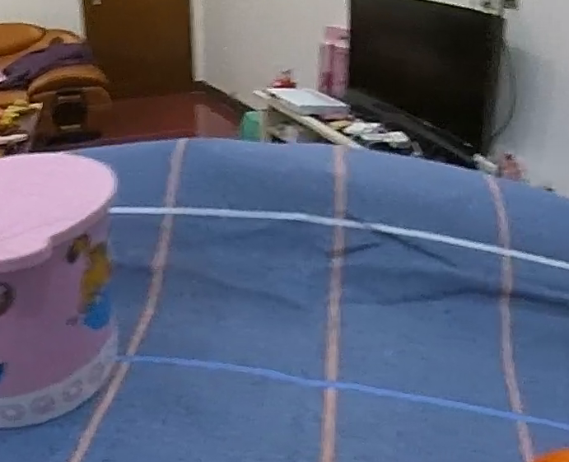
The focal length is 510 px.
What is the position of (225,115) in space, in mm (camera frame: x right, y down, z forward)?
(-407, -880, 3746)

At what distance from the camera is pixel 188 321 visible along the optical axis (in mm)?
230

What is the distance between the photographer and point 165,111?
12.276 ft

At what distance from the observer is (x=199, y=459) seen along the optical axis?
0.160 meters

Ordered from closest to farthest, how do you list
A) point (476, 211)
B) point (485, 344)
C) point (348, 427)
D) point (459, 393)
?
point (348, 427) < point (459, 393) < point (485, 344) < point (476, 211)

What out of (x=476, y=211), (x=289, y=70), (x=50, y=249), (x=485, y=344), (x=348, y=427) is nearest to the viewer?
(x=50, y=249)

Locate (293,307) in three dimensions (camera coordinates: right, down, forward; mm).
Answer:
(4, 36, 239)

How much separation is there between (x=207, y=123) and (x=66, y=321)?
3.488 m

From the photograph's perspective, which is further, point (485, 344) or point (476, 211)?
point (476, 211)

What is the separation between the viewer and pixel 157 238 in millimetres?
259

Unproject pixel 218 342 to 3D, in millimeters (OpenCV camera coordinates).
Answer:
(-29, 50, 220)

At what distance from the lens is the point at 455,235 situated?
254mm

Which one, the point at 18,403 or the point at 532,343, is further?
the point at 532,343

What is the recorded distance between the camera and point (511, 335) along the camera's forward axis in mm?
234

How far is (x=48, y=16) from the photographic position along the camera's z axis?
349.3 centimetres

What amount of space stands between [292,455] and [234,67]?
3.676 m

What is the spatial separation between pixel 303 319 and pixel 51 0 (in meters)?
4.148

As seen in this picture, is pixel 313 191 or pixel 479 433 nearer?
pixel 479 433

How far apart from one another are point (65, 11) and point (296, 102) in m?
2.601

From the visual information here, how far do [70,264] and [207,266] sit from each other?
10.3 centimetres

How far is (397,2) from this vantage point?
66.09 inches

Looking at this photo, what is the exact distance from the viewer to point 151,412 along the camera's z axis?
179 millimetres

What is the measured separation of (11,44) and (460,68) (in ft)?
9.822
